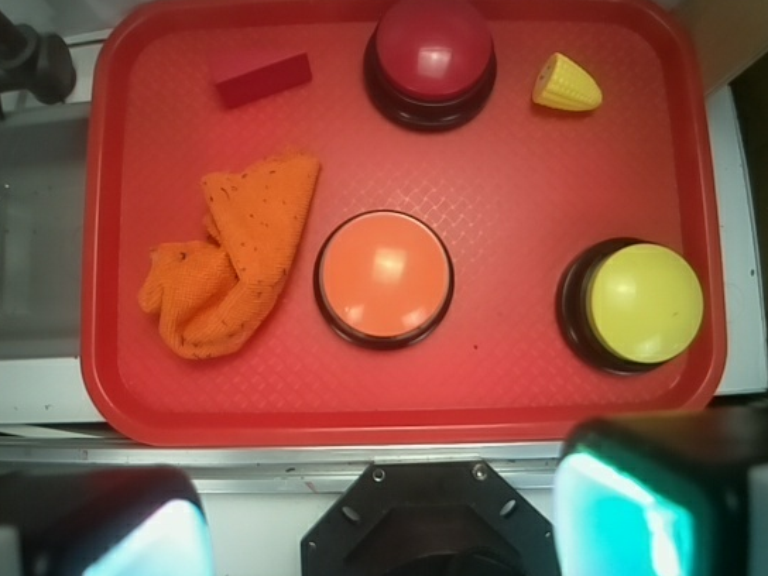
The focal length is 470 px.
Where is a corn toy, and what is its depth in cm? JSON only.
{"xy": [568, 85], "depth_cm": 28.8}
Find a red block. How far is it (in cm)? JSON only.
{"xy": [261, 79], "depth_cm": 29.4}
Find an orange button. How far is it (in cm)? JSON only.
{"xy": [384, 274], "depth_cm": 26.6}
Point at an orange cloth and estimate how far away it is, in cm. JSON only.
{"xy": [225, 259], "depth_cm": 27.9}
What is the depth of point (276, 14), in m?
0.304
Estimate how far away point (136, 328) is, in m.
0.292
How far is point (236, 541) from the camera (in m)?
0.285
